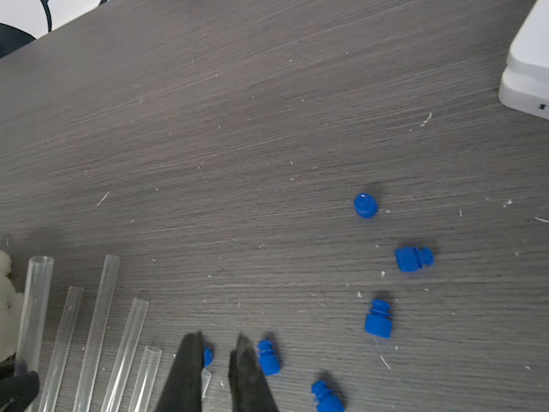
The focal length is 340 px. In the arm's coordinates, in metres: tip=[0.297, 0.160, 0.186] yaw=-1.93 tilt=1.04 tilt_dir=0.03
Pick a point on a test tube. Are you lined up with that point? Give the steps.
Test tube: at (111, 263)
Spot straight below the gripper: (229, 351)
Gap right in the picture ≈ -0.259 m
Gap up in the picture ≈ 0.072 m
Picture right, in the arm's axes = (cos(yaw), sin(yaw)) = (cos(-1.93), sin(-1.93)) = (-0.352, -0.936)
Picture up, in the arm's axes = (-sin(yaw), cos(yaw)) = (0.936, -0.352)
Move = gap right · picture right + gap up · picture up = -0.259 · (-0.352, -0.936) + 0.072 · (0.936, -0.352) = (0.159, 0.217) m
Target = tip + move = (0.297, 0.160) + (0.159, 0.217) = (0.456, 0.377) m
Distance to move = √(0.159² + 0.217²) = 0.269 m
Lined up (within 0.02 m)? 0.269 ≥ 0.02, so no
